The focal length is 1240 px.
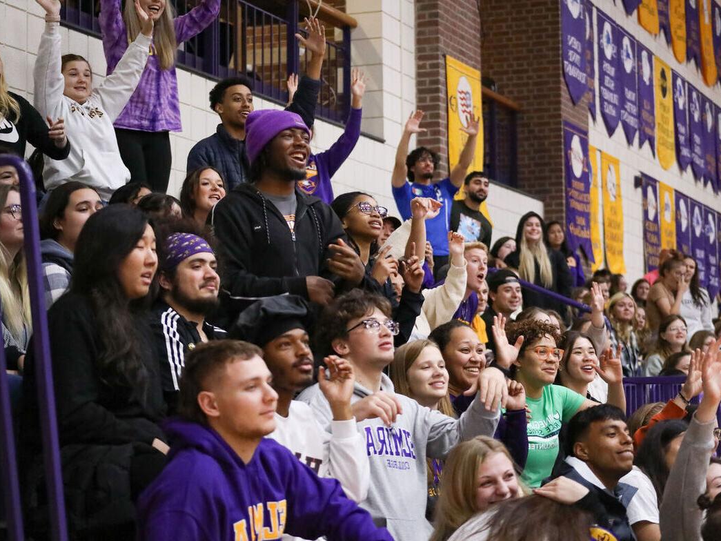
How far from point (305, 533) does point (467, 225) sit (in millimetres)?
7350

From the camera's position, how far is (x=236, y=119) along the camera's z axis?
7.07 metres

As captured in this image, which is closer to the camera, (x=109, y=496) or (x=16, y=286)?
(x=109, y=496)

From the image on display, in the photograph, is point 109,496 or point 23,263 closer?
point 109,496

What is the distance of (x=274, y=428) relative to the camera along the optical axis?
133 inches

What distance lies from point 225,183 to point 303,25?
4628 mm

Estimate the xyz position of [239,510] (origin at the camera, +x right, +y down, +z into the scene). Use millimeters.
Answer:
(-310, 618, 3194)

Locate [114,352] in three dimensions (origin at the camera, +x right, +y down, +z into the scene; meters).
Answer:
(-0.70, 0.24, 3.55)

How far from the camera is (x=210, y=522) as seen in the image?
3117 millimetres

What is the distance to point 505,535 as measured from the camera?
3.19 m

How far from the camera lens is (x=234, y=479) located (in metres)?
3.23

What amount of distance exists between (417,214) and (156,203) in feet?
6.10

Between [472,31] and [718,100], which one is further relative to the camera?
[718,100]

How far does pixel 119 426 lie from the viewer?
11.6ft

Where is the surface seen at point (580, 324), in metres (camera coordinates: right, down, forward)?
(1.68, 0.41, 9.45)

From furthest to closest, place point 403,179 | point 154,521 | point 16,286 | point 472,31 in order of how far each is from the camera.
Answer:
point 472,31, point 403,179, point 16,286, point 154,521

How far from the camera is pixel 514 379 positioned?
6.12m

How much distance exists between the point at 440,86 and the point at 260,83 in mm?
2540

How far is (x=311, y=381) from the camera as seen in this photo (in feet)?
14.7

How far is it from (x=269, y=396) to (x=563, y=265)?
825cm

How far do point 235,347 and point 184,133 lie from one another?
589cm

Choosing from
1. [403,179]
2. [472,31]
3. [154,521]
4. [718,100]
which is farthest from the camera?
[718,100]

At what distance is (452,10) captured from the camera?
12.8 meters
